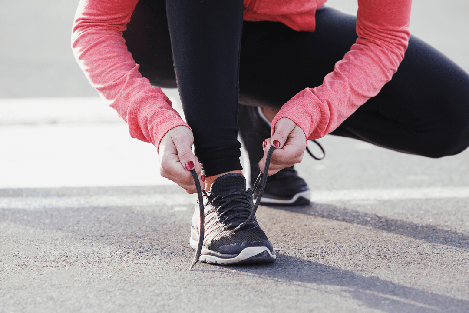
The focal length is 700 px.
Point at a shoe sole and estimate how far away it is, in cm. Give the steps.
Location: (240, 258)
Opposite edges: (191, 246), (276, 257)
Apparent size = √((276 - 191)² + (257 - 246)²) = 86 px
True size ≈ 11.2 cm
Distance from the camera = focal length × true size / apparent size = 700 × 11.2 / 86 = 91.2 cm
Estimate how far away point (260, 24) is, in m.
1.158
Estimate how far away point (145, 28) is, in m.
1.130
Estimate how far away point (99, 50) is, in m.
0.981
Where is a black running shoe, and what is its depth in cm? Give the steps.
Location: (278, 181)
Opposite edges: (239, 104), (293, 204)
Apparent size = √((293 - 239)² + (204 - 104)²) = 114 px
True size ≈ 20.4 cm
Distance from the camera = focal length × true size / apparent size = 700 × 20.4 / 114 = 125.3 cm
